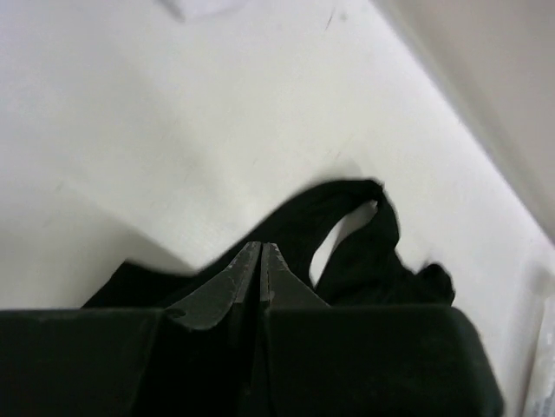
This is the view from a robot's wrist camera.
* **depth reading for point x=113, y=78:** 24.1 cm
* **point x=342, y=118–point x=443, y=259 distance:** 22.9 cm
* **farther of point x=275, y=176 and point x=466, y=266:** point x=466, y=266
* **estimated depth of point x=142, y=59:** 25.1 cm
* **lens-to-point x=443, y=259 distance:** 43.0 cm
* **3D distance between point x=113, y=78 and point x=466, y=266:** 46.9 cm
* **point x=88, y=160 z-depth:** 23.2 cm
